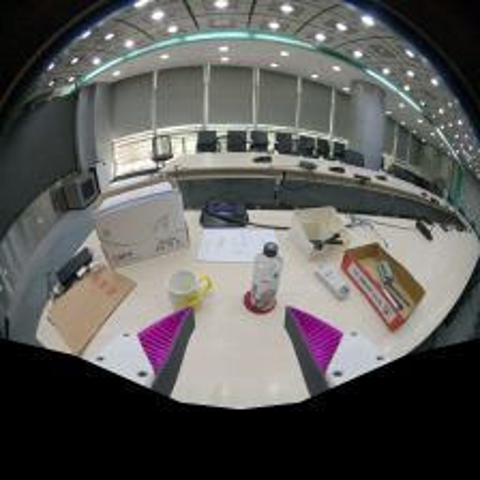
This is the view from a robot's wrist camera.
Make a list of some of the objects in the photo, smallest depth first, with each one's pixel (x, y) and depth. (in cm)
- clear bottle: [266, 264]; 38.4 cm
- white yellow mug: [187, 288]; 49.2 cm
- white paper sheet: [136, 196]; 53.1 cm
- white cardboard box: [144, 219]; 53.4 cm
- white remote control: [324, 273]; 55.8 cm
- beige open box: [307, 223]; 68.3 cm
- white paper sheet: [232, 243]; 71.2 cm
- black desk phone: [219, 211]; 83.7 cm
- black office chair: [352, 157]; 289.0 cm
- black office chair: [168, 155]; 393.6 cm
- black office chair: [206, 140]; 418.6 cm
- black office chair: [236, 140]; 432.8 cm
- black office chair: [283, 140]; 450.7 cm
- black office chair: [258, 140]; 451.5 cm
- black office chair: [307, 146]; 477.6 cm
- black office chair: [322, 146]; 494.0 cm
- black office chair: [339, 148]; 502.6 cm

